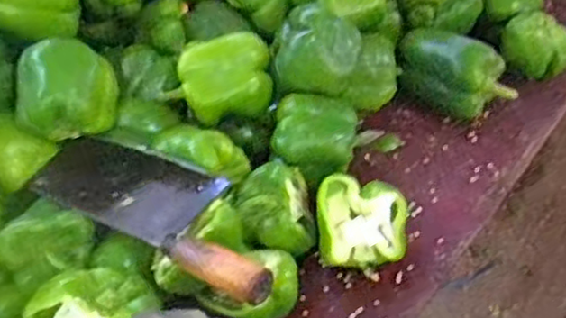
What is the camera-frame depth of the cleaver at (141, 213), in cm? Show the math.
Edge pixels: (46, 163), (271, 288)
Physical size across the line of sight: about 22.4 cm
Apparent size = sqrt((271 - 46)^2 + (288 - 163)^2) = 257 px
Focal length: about 660 px
Depth = focal length * physical size / apparent size = 660 * 22.4 / 257 = 57.5 cm
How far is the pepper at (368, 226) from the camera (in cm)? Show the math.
Edge pixels: (373, 181), (373, 279)
Physical size across the line of sight: about 9.6 cm
Apparent size = 279 - 181 = 98 px
Depth = focal length * physical size / apparent size = 660 * 9.6 / 98 = 64.7 cm
